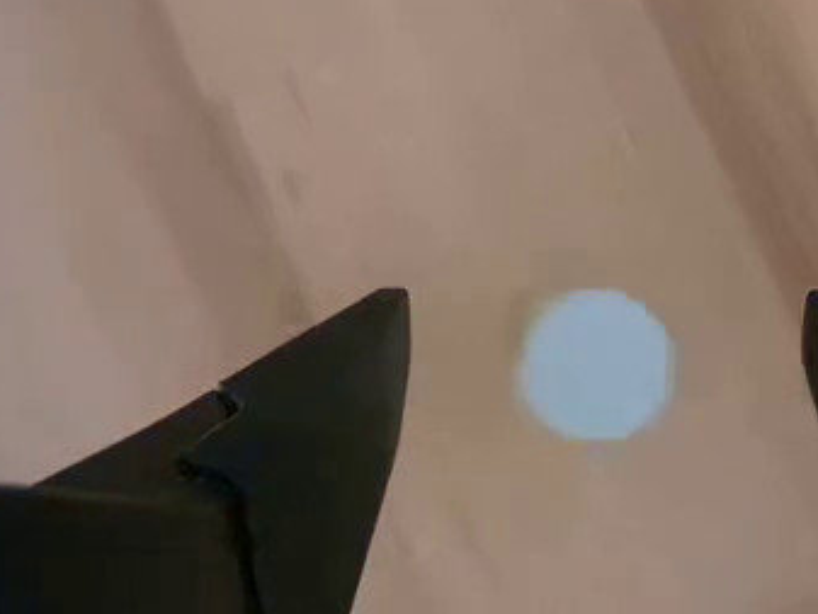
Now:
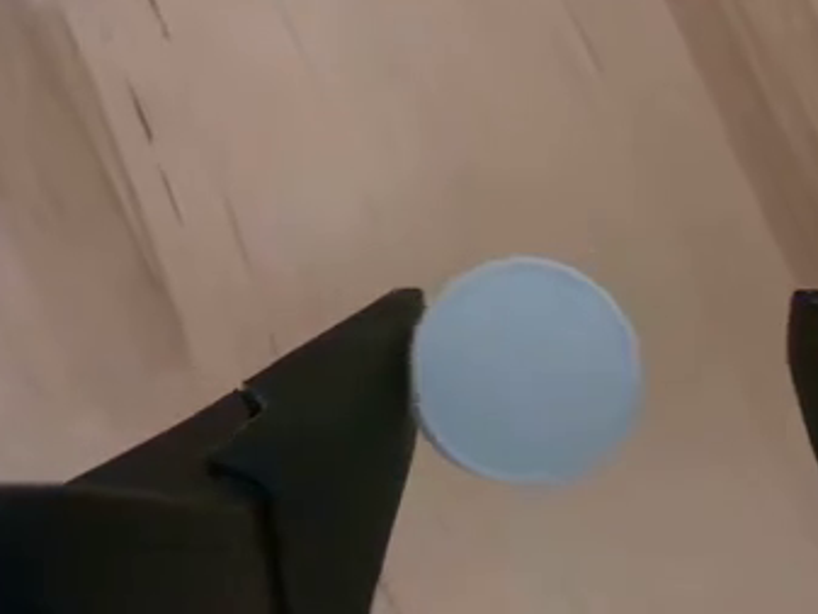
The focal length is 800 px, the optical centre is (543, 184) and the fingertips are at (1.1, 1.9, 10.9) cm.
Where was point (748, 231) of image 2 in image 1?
[750, 268]
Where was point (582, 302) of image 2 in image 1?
[634, 320]
